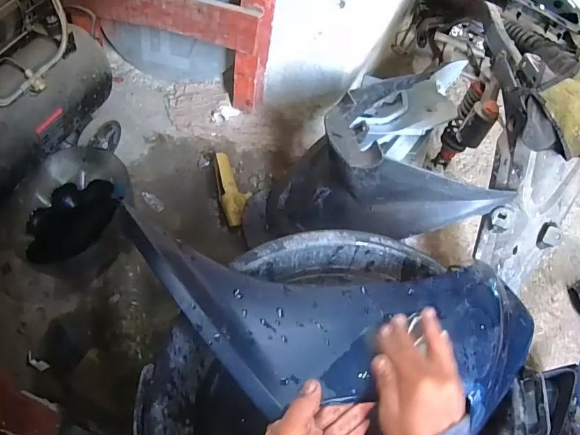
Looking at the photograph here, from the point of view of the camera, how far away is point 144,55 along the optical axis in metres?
0.983

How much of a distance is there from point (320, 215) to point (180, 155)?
369mm

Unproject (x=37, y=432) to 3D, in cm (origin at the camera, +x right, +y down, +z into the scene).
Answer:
(-34.8, 27.2, 45.2)

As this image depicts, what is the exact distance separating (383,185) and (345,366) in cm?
34.2

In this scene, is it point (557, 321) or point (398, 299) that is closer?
point (398, 299)

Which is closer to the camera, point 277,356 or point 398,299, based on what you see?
point 277,356

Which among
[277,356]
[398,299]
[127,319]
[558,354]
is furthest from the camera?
[558,354]

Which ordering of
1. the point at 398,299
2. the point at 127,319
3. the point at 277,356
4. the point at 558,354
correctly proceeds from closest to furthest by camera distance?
the point at 277,356, the point at 398,299, the point at 127,319, the point at 558,354

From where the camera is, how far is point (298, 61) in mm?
871

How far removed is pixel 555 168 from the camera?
2.003 feet

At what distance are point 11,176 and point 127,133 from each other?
12.62 inches

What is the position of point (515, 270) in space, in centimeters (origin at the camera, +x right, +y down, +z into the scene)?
(40.8, 8.6, 69.9)

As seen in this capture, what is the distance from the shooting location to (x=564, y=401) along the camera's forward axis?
0.654 m

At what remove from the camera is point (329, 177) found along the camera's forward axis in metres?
0.738

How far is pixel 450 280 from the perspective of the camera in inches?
19.10

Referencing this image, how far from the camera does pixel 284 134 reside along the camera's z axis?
3.172ft

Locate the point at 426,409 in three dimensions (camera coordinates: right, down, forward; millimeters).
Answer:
(114, 158, 320)

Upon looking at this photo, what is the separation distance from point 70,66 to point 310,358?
26.70 inches

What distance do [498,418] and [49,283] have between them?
820 millimetres

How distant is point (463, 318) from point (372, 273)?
0.507 feet

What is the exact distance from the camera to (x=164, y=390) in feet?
1.328

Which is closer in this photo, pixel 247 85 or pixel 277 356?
pixel 277 356

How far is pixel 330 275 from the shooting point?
580 mm
